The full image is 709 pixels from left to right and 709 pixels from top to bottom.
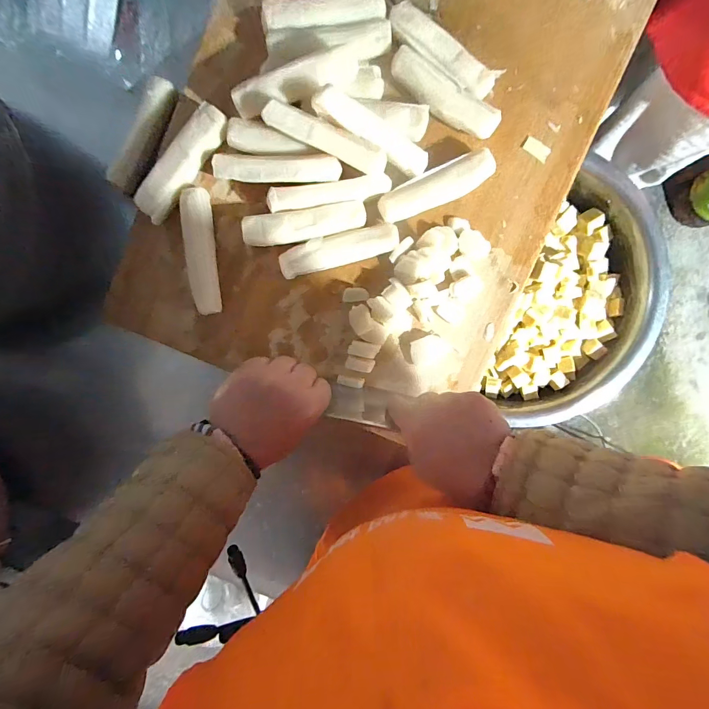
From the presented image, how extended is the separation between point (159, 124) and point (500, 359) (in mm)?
620

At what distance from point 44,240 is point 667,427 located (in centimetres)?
158.9

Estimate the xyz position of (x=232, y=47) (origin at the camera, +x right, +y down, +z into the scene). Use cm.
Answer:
(-13.1, -32.9, 40.6)

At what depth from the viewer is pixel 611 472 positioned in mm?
257

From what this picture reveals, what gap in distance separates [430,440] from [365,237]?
226mm

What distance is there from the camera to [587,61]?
41.5 cm

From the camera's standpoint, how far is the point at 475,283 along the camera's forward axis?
0.42m

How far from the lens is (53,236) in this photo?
424 millimetres

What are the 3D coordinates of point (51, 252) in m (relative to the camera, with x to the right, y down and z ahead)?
(-0.342, -0.115, 0.427)

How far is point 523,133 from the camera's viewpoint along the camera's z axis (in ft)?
1.37

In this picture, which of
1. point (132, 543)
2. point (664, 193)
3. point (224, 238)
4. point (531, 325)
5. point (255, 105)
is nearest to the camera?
point (132, 543)

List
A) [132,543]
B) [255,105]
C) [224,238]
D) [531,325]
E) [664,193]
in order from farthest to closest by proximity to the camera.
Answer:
[664,193] → [531,325] → [224,238] → [255,105] → [132,543]

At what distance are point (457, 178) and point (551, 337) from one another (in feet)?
1.35

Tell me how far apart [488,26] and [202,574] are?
1.948ft

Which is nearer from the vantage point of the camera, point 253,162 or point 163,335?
point 253,162

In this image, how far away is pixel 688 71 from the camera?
48.0 cm

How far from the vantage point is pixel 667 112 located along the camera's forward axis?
0.59 meters

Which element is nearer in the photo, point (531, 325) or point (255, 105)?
point (255, 105)

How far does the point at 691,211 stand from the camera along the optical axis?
1.13 m

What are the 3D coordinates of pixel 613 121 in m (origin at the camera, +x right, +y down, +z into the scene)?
(0.427, -0.384, 0.624)

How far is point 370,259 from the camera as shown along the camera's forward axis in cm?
43.0

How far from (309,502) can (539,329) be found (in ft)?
1.62

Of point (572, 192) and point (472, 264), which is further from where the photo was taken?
point (572, 192)
